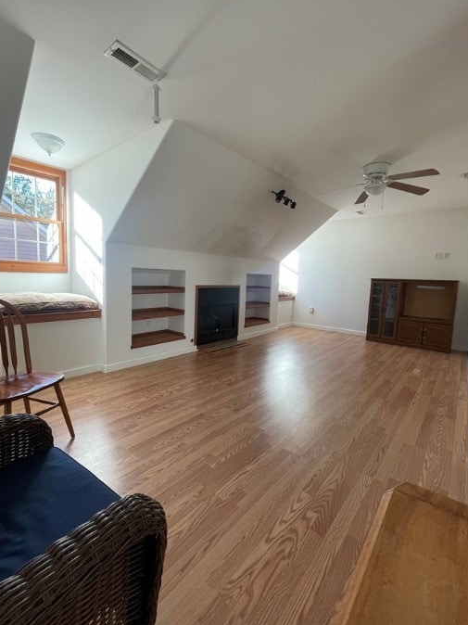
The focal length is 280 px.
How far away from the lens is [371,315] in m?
5.78

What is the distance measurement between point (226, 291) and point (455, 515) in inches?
177

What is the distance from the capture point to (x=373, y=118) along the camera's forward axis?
2408mm

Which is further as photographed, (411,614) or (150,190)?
(150,190)

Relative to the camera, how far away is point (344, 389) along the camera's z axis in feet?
10.6

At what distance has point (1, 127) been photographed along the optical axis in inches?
76.3

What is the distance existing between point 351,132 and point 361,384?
8.76 ft

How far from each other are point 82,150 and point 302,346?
4.39 meters

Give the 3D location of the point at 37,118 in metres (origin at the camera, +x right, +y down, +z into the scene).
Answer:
(-1.74, -1.72, 2.39)

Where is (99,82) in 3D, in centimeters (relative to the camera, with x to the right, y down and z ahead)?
(-97, -165, 195)

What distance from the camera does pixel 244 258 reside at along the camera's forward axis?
5.38m

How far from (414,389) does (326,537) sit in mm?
2498

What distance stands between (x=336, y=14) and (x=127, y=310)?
3243 millimetres

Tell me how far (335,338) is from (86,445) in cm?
501

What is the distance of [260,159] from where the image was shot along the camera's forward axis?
3.29 metres

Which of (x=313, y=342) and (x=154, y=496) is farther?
(x=313, y=342)

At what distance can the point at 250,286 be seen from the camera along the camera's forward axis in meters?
6.25

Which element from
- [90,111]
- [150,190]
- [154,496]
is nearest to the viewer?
[154,496]

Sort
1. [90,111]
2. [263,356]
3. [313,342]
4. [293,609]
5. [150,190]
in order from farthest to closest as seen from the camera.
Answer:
1. [313,342]
2. [263,356]
3. [150,190]
4. [90,111]
5. [293,609]

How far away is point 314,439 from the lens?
226 centimetres

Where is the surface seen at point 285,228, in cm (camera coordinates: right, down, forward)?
(91, -150, 506)

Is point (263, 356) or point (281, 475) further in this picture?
point (263, 356)

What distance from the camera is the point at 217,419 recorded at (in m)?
2.45
